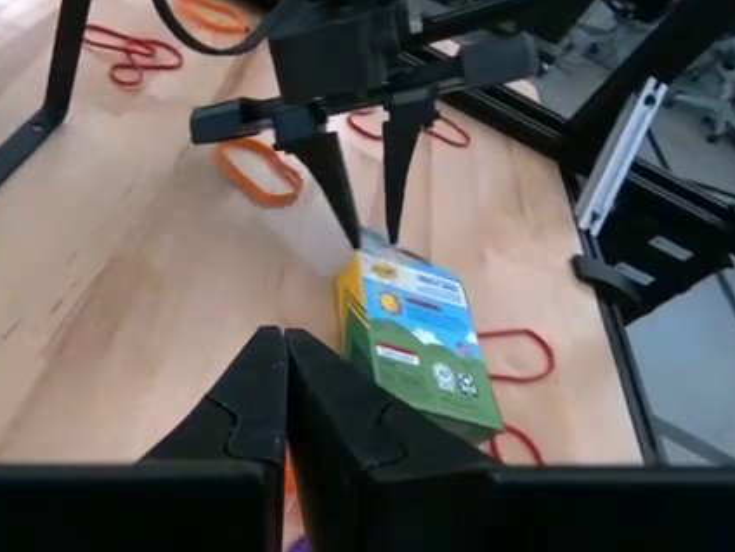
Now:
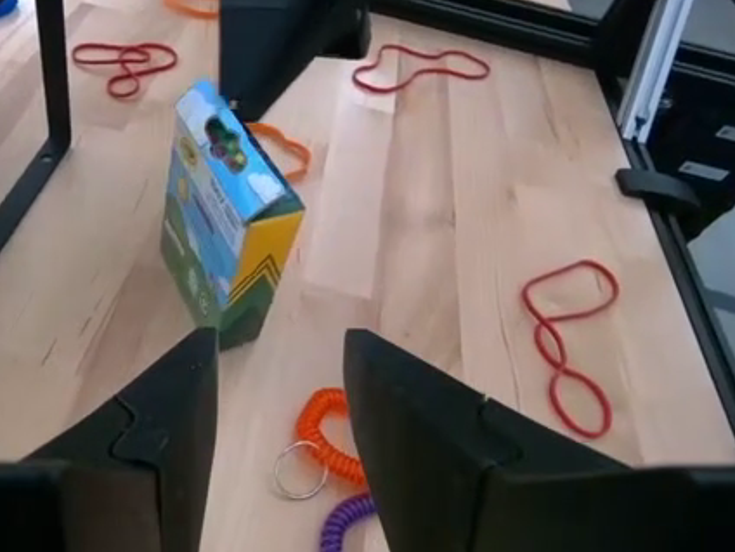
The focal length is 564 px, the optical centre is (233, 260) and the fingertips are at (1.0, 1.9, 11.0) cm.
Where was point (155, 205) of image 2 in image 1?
[145, 198]
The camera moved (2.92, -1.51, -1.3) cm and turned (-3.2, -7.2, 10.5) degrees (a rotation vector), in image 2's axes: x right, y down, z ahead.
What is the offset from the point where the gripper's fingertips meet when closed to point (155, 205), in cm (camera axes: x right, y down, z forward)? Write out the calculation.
Same point in image 1: (145, 198)
Lens distortion: small
Corrected for the turn = (145, 198) rotated by (3.2, 7.2, -10.5) degrees = (203, 178)
Shift in x = 203 - 155 = 48 px
Pixels from centre = 203 - 233 = -30 px
Depth = (focal length · move right - pixels from centre · move ahead) / shift = (564 · 2.92 - (-30) · (-1.3)) / 48 = (1646.88 - 39) / 48 = 1607.88 / 48 = 33.5 cm
Right of the camera = (x - centre x) · depth / focal length = (155 - 233) · 33.5 / 564 = -4.6 cm
Down from the camera = (y - centre y) · depth / focal length = (205 - 260) · 33.5 / 564 = -3.3 cm
From the fingertips = (right, down, depth) - fingertips = (-4.6, -3.3, 33.5) - (1.0, 1.9, 11.0) = (-5.6, -5.2, 22.5) cm
Is that point where the fingertips would close? no
